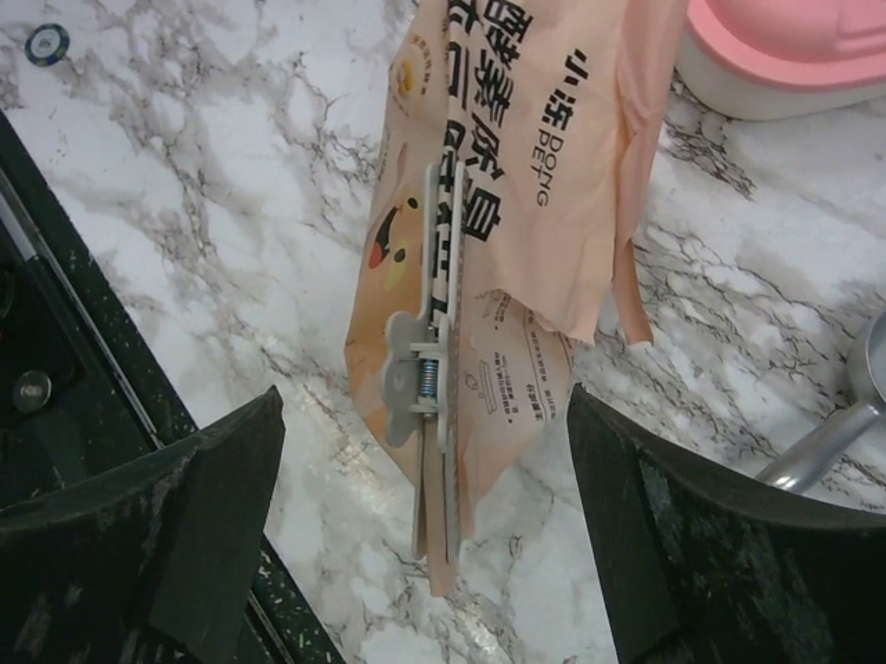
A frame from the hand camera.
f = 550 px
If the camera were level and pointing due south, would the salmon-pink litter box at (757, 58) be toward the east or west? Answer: west
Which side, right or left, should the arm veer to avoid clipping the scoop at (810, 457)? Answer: left
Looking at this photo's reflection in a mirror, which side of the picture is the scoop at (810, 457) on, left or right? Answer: left
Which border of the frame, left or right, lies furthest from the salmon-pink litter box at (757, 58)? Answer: left
